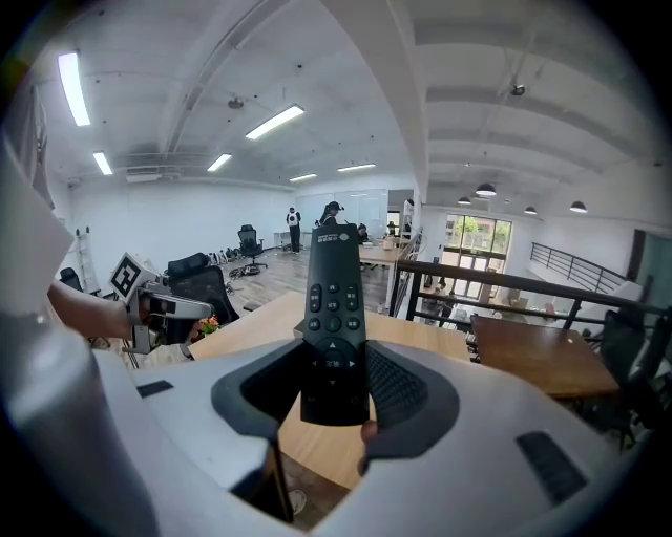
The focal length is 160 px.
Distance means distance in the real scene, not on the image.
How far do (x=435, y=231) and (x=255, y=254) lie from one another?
651.9cm

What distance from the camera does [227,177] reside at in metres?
4.141

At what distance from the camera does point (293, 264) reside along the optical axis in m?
4.425

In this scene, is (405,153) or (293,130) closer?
(293,130)

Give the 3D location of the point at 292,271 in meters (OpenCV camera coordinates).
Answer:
(-1.154, 0.150, 3.952)

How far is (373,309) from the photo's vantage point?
225.9 centimetres

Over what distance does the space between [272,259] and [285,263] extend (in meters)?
0.720

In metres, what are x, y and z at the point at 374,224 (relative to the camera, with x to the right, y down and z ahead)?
(1.268, -1.393, 5.287)

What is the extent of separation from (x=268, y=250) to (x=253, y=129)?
460.6 cm

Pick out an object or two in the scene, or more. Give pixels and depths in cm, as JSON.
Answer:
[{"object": "black remote control", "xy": [334, 305], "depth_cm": 10.6}]

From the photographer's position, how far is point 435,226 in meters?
5.694

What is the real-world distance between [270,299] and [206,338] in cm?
199.0

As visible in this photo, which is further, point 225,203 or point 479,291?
point 479,291

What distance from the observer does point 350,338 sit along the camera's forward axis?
9.8 cm

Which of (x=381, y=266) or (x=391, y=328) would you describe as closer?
(x=391, y=328)

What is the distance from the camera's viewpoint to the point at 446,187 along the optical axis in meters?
5.021

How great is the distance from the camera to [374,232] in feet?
17.477

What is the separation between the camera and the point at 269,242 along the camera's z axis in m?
6.013
